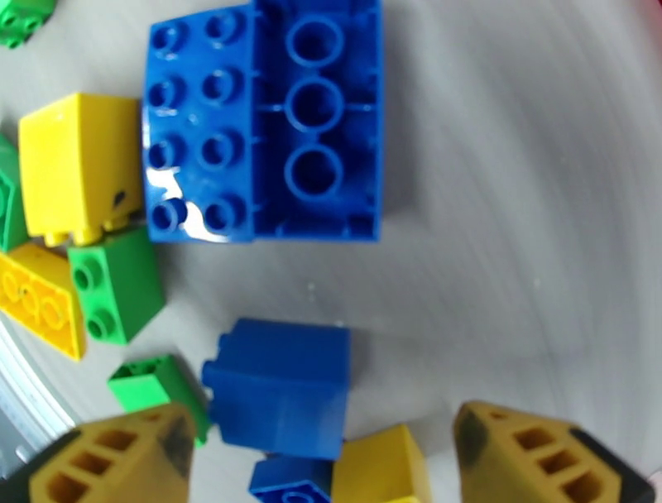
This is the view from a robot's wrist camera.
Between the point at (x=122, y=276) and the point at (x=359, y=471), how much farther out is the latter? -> About 2.0cm
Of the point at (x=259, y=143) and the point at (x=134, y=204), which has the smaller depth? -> The point at (x=259, y=143)
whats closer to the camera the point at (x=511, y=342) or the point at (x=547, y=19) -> The point at (x=547, y=19)
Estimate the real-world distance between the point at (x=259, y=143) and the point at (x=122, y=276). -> About 5.7cm
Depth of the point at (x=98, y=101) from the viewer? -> About 7.4cm
